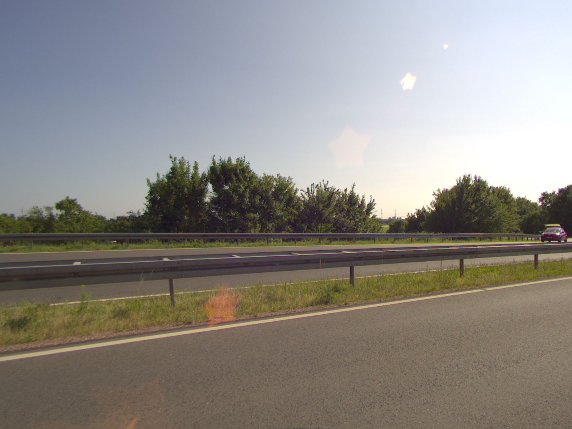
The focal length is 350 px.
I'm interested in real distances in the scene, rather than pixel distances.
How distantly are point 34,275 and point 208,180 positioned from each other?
1977 cm

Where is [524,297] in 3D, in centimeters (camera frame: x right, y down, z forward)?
(461, 154, 658)

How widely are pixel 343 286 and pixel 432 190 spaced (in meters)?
36.8

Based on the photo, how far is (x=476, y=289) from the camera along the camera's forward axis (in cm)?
717

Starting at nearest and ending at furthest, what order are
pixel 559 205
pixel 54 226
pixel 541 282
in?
pixel 541 282, pixel 54 226, pixel 559 205

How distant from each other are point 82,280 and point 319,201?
77.8ft

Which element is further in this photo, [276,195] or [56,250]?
[276,195]

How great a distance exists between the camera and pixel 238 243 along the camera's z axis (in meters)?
20.9

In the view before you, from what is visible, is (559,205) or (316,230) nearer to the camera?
(316,230)

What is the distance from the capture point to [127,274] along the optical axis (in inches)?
219

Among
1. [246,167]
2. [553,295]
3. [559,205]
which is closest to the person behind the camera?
[553,295]

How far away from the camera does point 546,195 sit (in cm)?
7277

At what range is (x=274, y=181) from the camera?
27.7 meters

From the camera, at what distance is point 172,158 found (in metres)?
24.3

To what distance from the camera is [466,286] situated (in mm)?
7681

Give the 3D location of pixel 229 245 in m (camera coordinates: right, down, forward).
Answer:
(-3.20, 1.66, 20.07)

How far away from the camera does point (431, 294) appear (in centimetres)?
684

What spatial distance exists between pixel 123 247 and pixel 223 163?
31.2ft

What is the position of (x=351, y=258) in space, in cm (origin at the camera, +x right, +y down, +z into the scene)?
(141, 91, 757)

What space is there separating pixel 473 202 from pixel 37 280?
41028 millimetres

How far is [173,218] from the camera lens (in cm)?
2465

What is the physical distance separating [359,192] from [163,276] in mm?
29247

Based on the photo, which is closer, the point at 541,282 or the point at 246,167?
the point at 541,282
